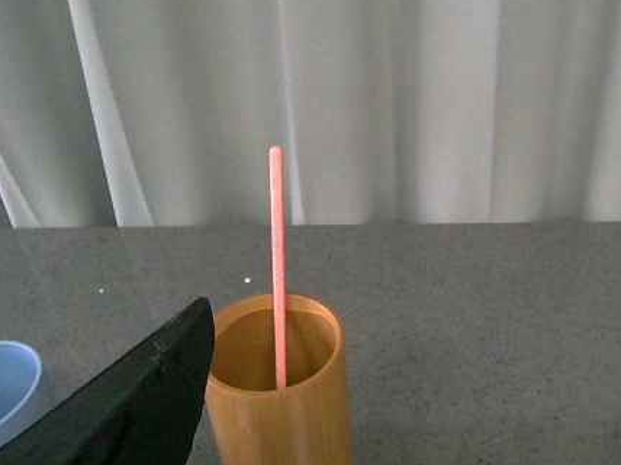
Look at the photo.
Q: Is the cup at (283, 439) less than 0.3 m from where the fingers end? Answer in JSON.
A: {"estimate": true}
